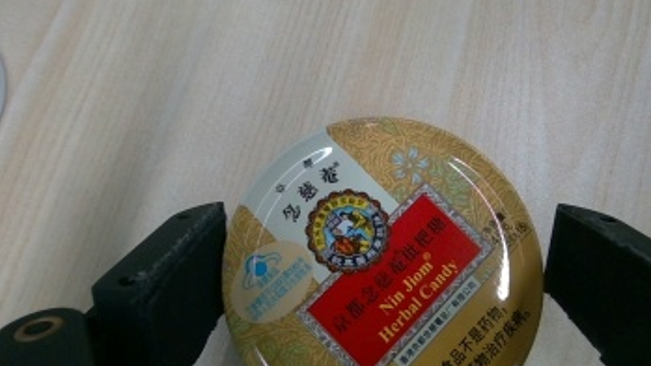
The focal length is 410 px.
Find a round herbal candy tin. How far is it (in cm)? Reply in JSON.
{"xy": [383, 258], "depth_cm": 8.8}
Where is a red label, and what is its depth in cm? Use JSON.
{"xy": [368, 310], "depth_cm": 8.6}
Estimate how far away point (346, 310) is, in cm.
8.6
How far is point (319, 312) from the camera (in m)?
0.085
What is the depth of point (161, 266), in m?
0.066
